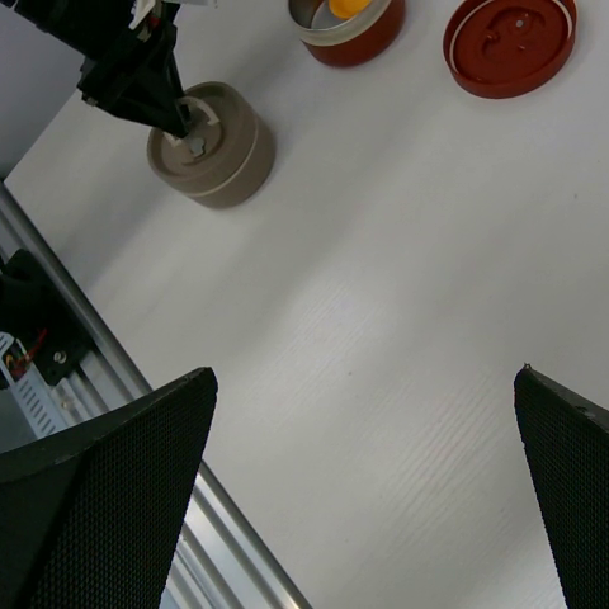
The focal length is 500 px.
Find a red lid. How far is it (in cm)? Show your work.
Location: (505, 45)
Edge pixels: (444, 49), (571, 49)
Size in the image = 571 - 444 = 127 px
Physical size ≈ 11.5 cm
Depth = focal length · physical size / size in the image = 500 · 11.5 / 127 = 45.3 cm
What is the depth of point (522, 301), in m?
0.394
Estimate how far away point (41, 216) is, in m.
0.649
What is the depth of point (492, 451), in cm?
37.4
